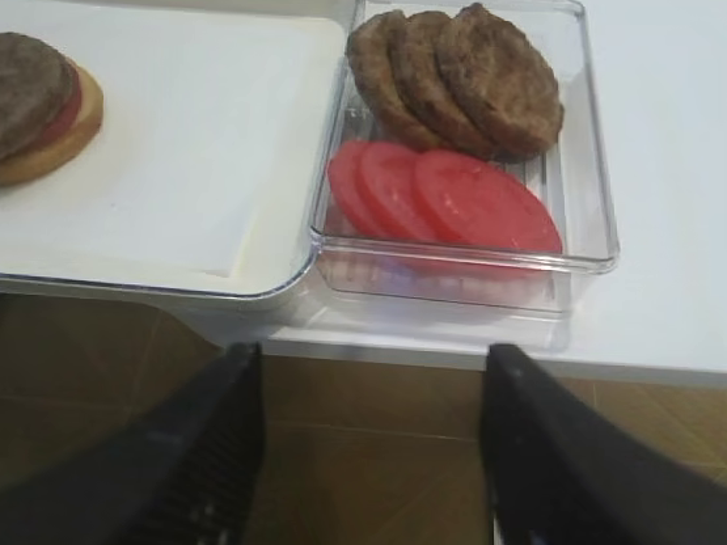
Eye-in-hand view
1. From this vantage point, how far off is the spot at [351, 473]? Answer in a sentence.
The spot at [351, 473] sits about 41.4 inches away.
2. Which is further off, the spot at [605, 524] or the dark-brown rough meat patty near [1, 93]? Answer in a sentence.
That would be the dark-brown rough meat patty near [1, 93].
3. How distant is the spot at [605, 524] from the dark-brown rough meat patty near [1, 93]? Tell me briefly.
Approximately 14.3 inches.
4. How far off is the spot at [172, 372] from whoever took this picture? Tell me briefly.
About 44.7 inches.
5. I need to know: is the spot at [697, 444] nearer the camera than the spot at [447, 151] is? Write 1 for yes and 0 for no.
0
6. Measure the spot at [172, 372] to the spot at [447, 151], straight line. Answer in a sentence.
They're about 36.3 inches apart.
